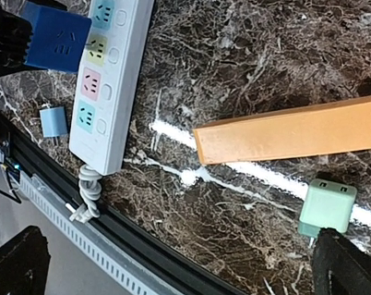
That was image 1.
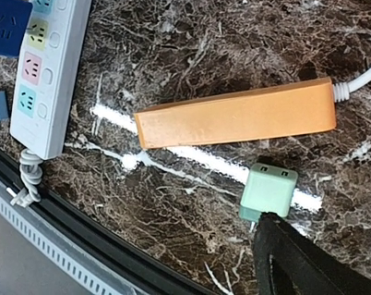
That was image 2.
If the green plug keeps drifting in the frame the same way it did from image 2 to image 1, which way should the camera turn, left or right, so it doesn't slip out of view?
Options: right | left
right
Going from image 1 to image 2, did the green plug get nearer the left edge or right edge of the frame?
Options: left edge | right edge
left edge
